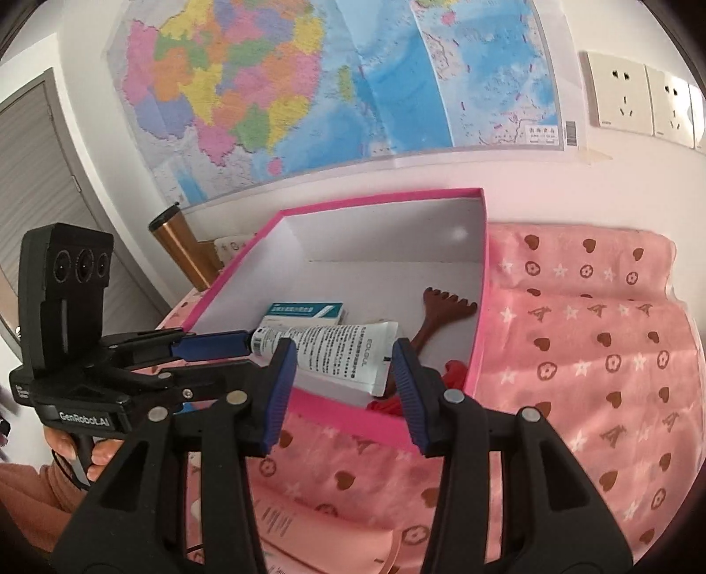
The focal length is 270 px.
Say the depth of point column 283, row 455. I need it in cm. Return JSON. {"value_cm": 22.2}
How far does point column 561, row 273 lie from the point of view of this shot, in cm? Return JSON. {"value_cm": 25.0}
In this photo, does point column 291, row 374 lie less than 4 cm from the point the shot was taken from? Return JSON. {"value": false}
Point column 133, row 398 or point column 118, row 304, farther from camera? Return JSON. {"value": "point column 118, row 304"}
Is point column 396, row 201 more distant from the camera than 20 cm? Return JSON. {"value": true}
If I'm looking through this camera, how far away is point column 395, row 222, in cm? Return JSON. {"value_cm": 33.0}
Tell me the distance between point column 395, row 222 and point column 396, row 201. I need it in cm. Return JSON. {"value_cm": 3.1}
